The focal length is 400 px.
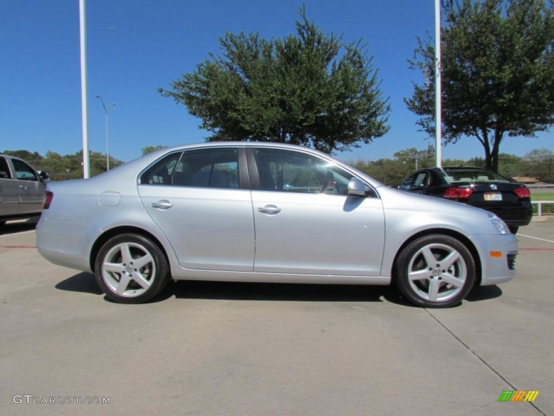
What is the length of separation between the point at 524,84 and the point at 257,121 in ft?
28.2

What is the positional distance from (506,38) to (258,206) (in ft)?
38.8

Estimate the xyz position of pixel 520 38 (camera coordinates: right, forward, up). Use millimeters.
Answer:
(7187, 11828, 5012)

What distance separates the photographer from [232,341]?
335cm

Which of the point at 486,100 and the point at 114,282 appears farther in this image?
the point at 486,100

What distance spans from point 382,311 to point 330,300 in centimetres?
61

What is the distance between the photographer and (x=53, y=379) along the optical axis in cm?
273

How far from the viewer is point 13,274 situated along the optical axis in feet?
18.0

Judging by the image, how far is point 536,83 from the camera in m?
12.1

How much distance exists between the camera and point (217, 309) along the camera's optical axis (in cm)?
413

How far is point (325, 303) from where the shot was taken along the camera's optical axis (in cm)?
432

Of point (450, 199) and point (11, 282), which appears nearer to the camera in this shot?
point (11, 282)

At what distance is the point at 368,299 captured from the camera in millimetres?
4484

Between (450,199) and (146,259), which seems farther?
(450,199)

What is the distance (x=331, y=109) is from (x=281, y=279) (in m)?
11.3

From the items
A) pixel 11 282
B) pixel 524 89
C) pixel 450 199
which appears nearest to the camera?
pixel 11 282

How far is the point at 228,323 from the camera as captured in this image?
12.2ft

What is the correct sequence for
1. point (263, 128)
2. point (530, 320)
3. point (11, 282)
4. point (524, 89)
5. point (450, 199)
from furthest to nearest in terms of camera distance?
point (263, 128) → point (524, 89) → point (450, 199) → point (11, 282) → point (530, 320)

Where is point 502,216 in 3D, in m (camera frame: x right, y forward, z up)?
(4.07, 7.23, -0.16)

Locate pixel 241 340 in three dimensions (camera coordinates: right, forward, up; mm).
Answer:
(-302, 3357, -1114)

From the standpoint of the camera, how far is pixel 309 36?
49.1ft

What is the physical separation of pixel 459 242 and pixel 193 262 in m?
2.71

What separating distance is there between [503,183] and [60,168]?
37471 mm
